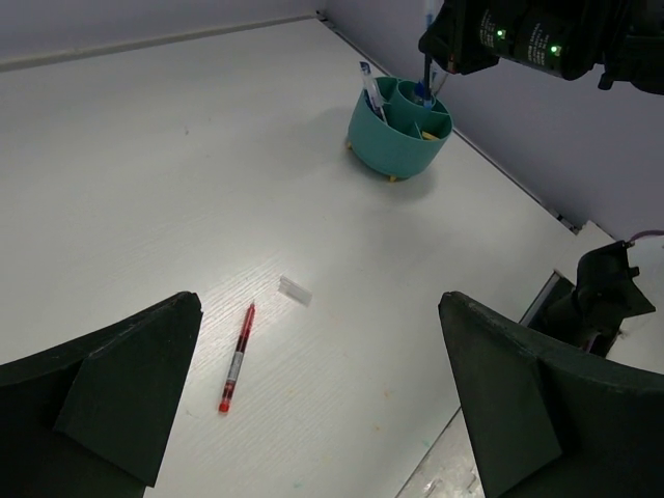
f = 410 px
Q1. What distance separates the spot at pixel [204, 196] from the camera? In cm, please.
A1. 51.3 cm.

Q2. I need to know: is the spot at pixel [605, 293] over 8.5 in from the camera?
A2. Yes.

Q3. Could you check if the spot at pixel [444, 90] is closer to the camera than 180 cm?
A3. Yes.

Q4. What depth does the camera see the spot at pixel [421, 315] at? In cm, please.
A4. 51.7 cm.

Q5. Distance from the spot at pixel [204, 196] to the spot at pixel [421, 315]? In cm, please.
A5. 31.4 cm.

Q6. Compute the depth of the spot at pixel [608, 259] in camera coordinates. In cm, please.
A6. 47.7 cm.

